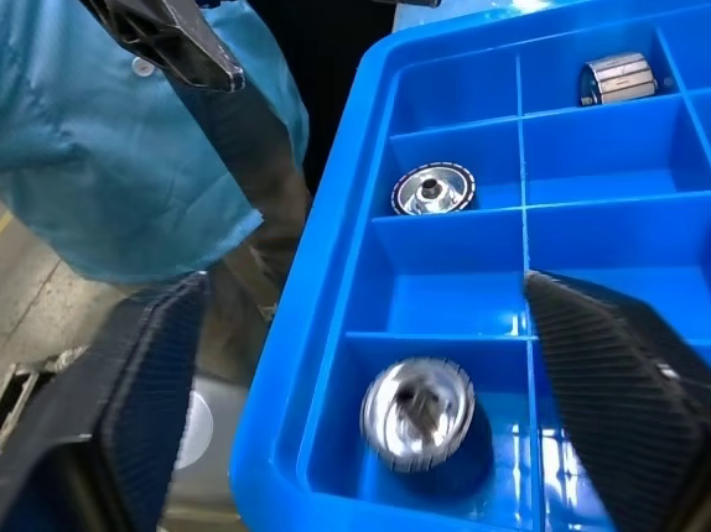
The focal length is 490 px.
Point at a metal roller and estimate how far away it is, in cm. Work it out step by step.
Position in the image: (420, 411)
Endpoints: (376, 450), (463, 371)
Size in pixels = sqrt((463 - 376)^2 + (450 - 371)^2) = 118 px
Real size: about 3.5 cm
Distance from the camera = focal length * real size / size in pixels = 490 * 3.5 / 118 = 14.5 cm
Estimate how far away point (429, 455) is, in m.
0.135
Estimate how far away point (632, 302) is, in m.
0.080
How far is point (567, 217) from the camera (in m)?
0.161
